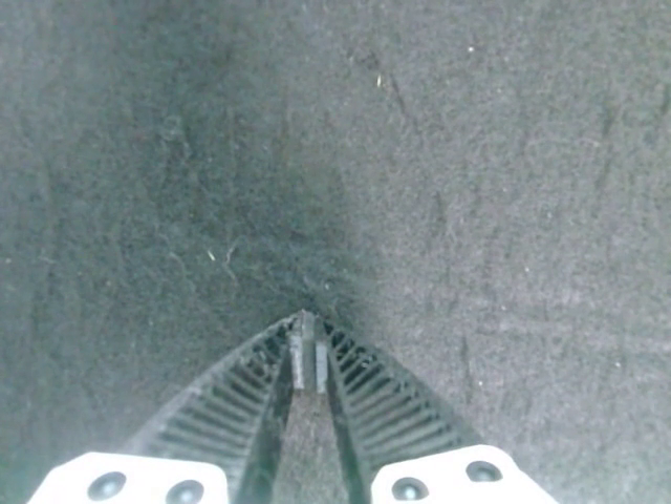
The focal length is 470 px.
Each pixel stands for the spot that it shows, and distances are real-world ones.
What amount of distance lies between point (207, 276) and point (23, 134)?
2.70 inches

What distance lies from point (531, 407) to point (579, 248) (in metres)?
0.044

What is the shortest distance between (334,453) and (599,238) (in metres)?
0.090

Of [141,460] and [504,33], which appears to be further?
[504,33]

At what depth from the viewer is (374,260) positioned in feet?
0.425

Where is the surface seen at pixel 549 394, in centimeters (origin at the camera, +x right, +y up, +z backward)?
(5.8, -3.9, -12.6)

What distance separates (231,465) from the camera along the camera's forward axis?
0.256 ft

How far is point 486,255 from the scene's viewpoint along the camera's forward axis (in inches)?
4.99

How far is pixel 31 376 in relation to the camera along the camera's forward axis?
0.463 ft

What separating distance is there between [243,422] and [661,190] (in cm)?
11.6

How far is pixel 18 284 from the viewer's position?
141mm

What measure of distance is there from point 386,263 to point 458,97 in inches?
1.88

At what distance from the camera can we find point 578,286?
0.409 feet

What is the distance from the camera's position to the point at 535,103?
0.124 meters

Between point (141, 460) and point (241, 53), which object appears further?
point (241, 53)

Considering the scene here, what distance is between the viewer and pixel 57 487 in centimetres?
7.0

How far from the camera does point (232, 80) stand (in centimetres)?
13.2

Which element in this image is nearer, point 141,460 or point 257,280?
point 141,460

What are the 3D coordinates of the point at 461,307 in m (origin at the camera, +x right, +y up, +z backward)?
(0.035, -0.017, -0.128)

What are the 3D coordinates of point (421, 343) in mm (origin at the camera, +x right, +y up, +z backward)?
(25, -27, -129)
